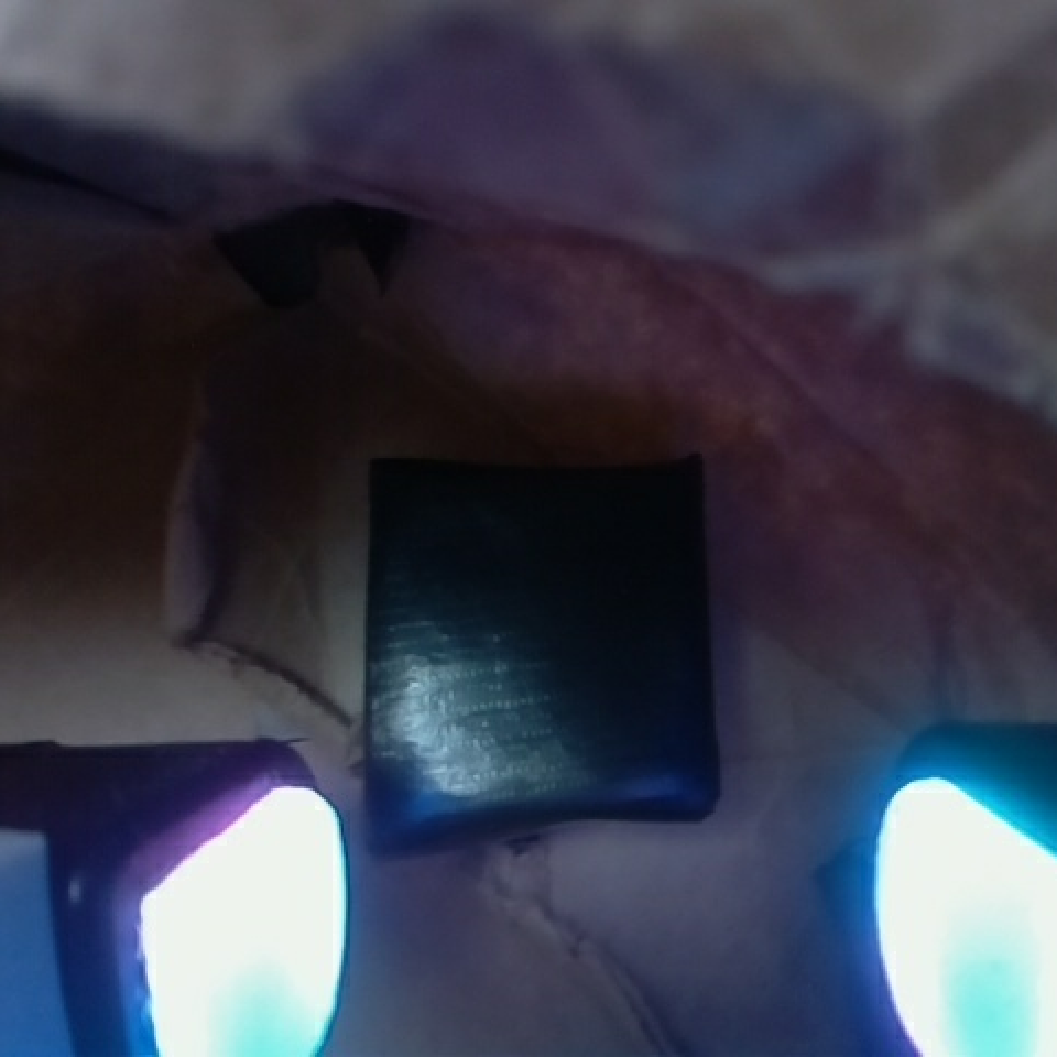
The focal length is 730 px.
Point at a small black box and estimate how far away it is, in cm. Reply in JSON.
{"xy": [540, 615], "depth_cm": 8.6}
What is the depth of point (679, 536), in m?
0.090
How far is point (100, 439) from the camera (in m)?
0.111
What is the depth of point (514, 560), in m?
0.087
